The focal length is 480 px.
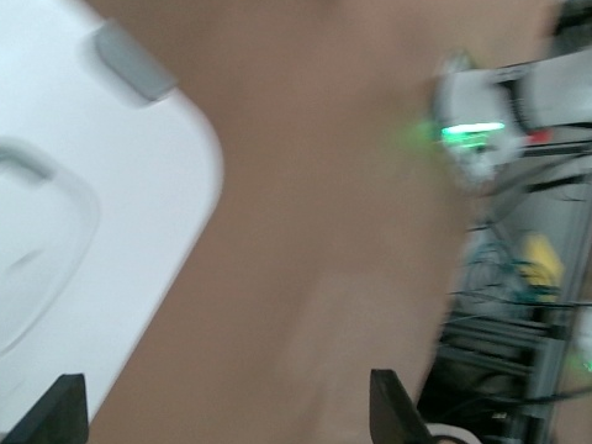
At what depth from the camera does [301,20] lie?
67.0 cm

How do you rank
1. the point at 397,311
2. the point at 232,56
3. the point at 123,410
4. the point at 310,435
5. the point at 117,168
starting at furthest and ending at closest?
the point at 397,311 → the point at 310,435 → the point at 232,56 → the point at 123,410 → the point at 117,168

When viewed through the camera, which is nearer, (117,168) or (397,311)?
(117,168)

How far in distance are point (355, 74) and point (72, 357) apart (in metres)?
0.597

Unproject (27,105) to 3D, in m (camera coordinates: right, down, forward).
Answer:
(-0.173, -0.075, 0.293)

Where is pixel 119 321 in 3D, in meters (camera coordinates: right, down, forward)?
(-0.127, 0.071, 0.339)

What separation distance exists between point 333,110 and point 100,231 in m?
0.468

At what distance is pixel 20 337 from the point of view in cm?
29.3

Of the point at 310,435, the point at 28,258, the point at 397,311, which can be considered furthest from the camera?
the point at 397,311

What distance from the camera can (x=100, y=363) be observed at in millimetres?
329

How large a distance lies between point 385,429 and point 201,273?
44.9 centimetres

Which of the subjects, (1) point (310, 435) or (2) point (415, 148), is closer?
(1) point (310, 435)

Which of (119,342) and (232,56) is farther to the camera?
(232,56)

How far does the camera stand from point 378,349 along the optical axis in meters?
0.795

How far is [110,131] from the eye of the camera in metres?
0.331

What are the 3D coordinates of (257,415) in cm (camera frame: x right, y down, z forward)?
(-5.1, 24.7, 62.2)

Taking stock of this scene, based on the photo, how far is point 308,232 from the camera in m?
0.685

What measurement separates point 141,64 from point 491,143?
0.750 m

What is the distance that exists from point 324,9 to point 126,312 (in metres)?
0.554

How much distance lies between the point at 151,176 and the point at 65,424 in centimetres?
24.4

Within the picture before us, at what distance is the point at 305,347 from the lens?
68.2 centimetres

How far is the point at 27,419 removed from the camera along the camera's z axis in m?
0.118

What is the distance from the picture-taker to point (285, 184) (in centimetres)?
65.3
